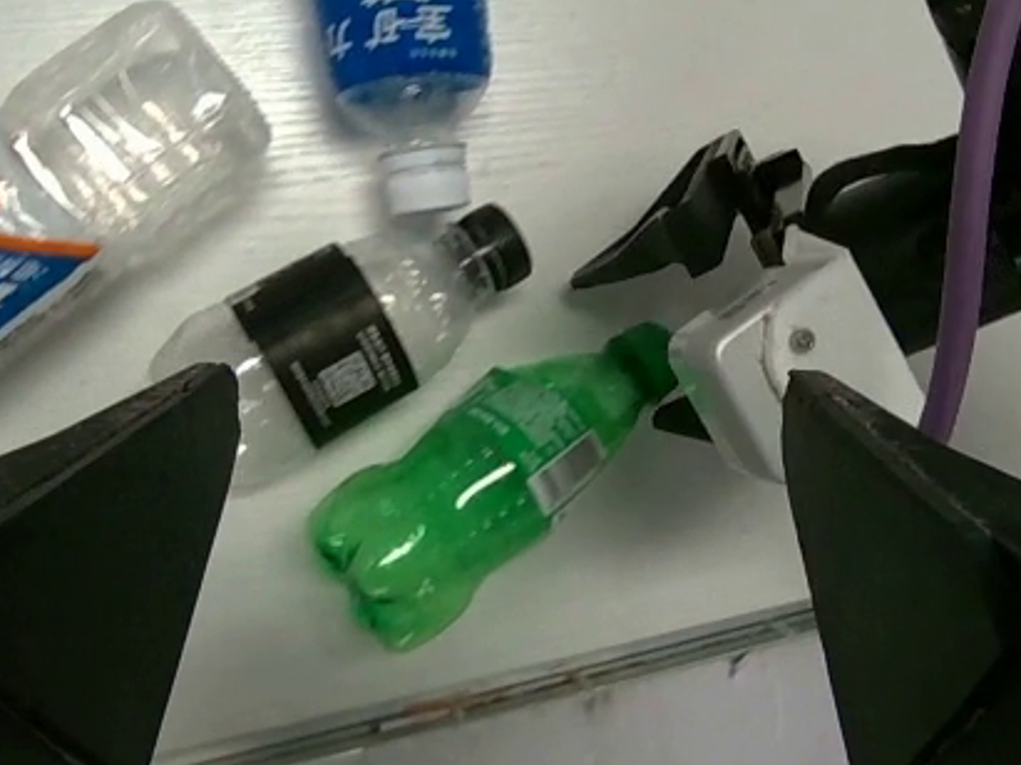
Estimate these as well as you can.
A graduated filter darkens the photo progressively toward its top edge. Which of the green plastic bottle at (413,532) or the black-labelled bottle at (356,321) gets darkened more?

the black-labelled bottle

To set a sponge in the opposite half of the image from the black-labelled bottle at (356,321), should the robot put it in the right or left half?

right

